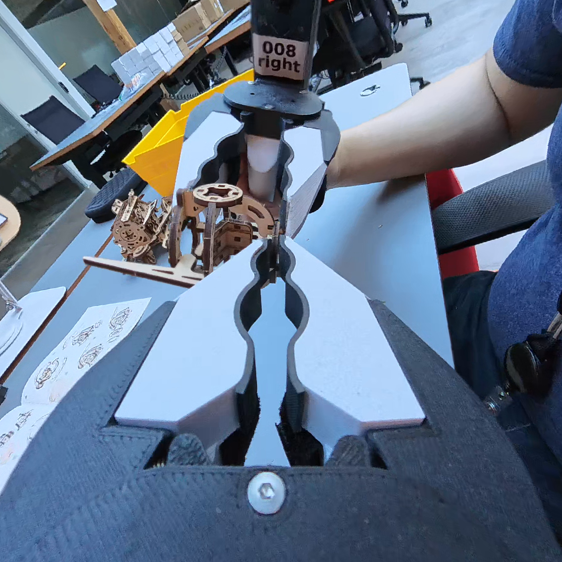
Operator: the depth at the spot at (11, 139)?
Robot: 389.5cm, roughly.
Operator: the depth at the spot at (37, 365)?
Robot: 45.7cm, roughly.
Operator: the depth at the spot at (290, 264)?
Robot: 11.6cm, roughly.
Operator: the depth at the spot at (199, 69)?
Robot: 383.7cm, roughly.
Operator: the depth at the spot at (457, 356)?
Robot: 32.8cm, roughly.
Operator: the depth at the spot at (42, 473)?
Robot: 5.7cm, roughly.
